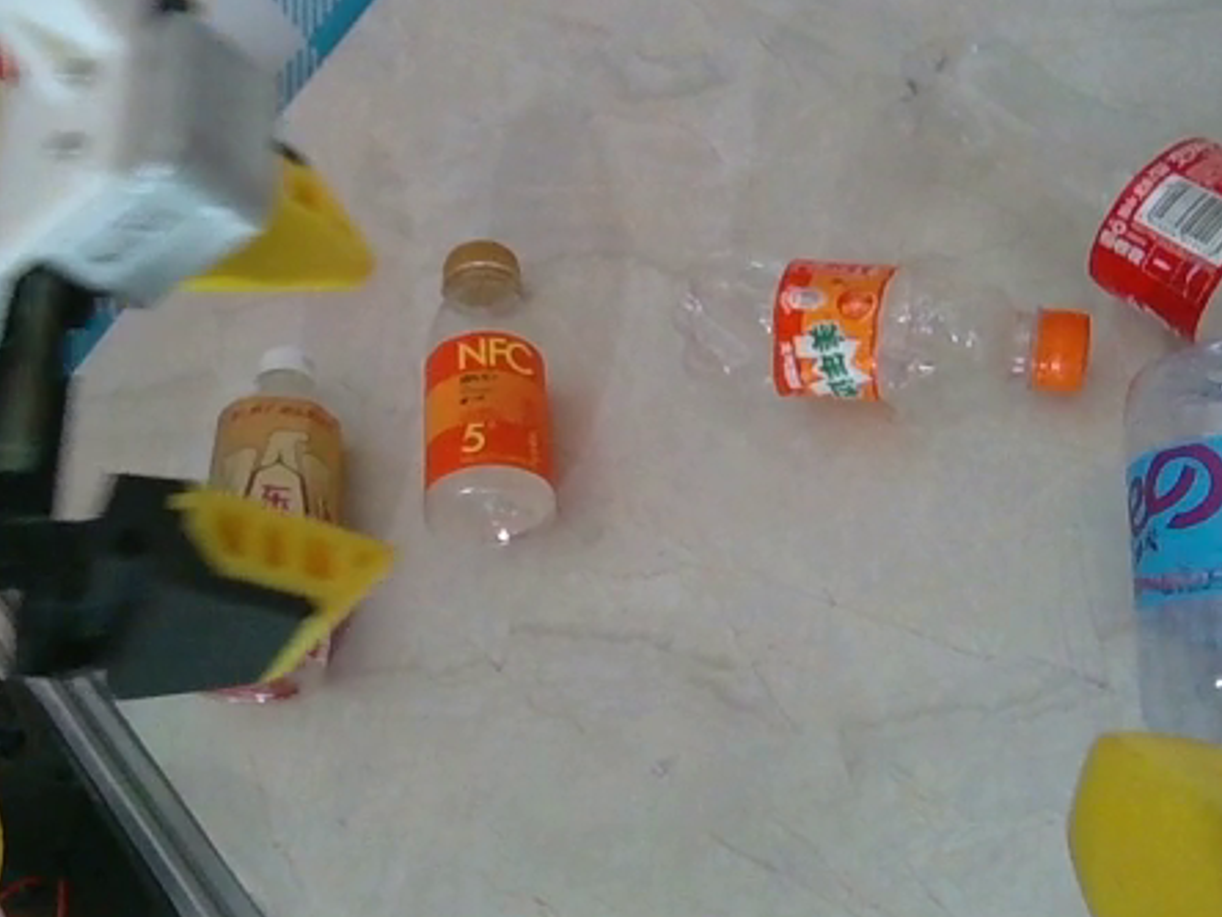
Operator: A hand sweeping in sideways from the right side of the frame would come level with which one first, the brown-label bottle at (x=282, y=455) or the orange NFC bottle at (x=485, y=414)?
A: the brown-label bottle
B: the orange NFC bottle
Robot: B
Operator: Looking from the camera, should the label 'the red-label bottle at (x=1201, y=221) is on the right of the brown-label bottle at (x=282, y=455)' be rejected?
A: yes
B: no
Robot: B
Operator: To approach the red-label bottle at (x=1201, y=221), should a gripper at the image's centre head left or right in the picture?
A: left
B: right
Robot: B
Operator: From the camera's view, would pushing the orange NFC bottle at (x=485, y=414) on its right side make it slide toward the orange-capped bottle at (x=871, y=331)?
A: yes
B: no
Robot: B
